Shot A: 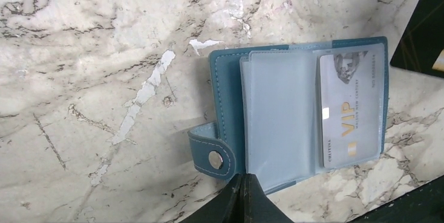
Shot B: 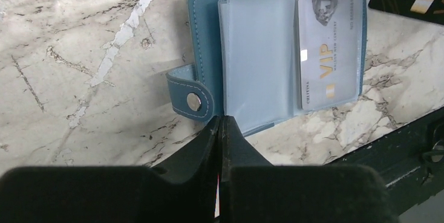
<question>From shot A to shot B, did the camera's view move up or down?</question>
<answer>Down</answer>
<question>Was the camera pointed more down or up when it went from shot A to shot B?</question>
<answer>Down</answer>
